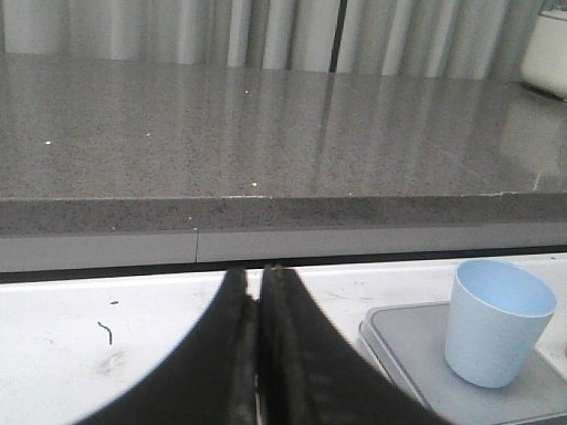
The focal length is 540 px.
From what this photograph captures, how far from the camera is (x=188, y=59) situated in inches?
45.12

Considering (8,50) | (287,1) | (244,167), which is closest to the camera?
(244,167)

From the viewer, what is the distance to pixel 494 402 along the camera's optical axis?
1.449 ft

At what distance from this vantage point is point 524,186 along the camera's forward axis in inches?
28.01

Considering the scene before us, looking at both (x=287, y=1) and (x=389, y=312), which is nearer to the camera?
(x=389, y=312)

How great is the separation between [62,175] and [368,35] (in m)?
0.874

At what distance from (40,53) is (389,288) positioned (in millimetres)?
854

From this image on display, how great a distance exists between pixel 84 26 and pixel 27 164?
607 millimetres

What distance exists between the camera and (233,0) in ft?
3.669

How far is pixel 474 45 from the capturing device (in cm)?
133.8

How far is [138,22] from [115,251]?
2.264ft

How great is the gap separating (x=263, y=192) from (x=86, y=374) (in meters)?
0.257

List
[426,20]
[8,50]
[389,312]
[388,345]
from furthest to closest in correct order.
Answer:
[426,20] > [8,50] > [389,312] > [388,345]

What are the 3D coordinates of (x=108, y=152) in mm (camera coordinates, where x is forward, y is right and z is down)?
(654, -214, -74)

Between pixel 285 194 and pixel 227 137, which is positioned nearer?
pixel 285 194

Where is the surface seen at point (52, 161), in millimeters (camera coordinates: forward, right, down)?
(611, -264, -59)

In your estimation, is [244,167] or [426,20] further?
[426,20]

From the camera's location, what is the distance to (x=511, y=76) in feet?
4.594

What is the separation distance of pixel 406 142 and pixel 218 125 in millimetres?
286

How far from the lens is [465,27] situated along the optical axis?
1317mm

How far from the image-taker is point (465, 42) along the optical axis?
1334 millimetres

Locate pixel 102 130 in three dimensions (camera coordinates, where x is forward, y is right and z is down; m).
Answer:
(0.724, -0.246, -0.112)

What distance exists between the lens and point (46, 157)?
61.8 cm
